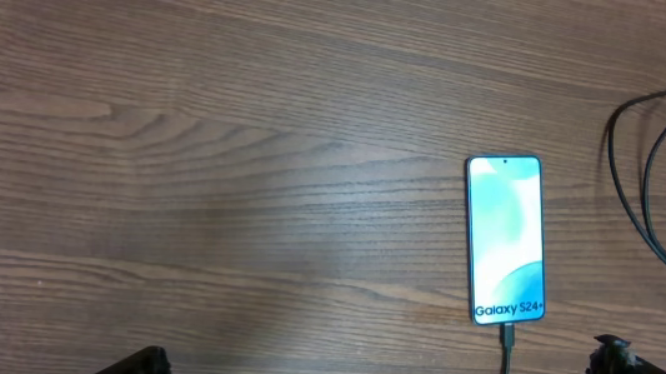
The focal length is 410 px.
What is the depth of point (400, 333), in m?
0.372
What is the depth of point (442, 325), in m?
0.380
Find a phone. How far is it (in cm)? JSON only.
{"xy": [505, 176], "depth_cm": 38.2}
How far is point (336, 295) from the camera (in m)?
0.360
